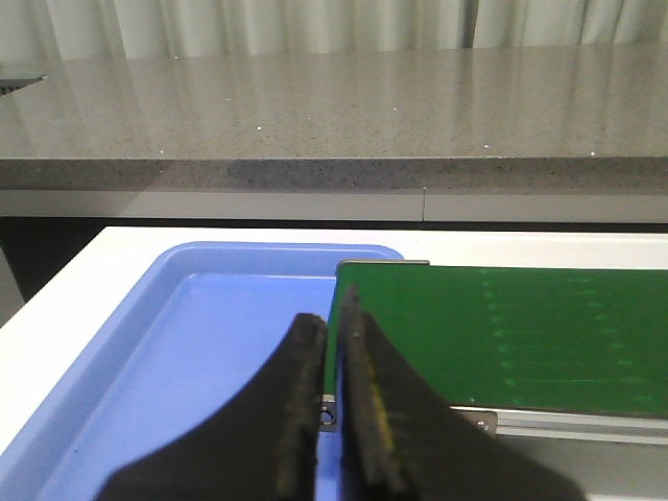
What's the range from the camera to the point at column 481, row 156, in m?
0.573
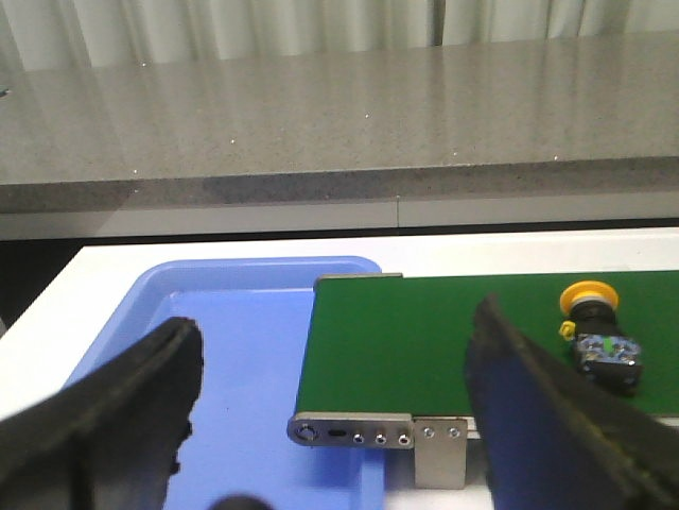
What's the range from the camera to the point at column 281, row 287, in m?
0.567
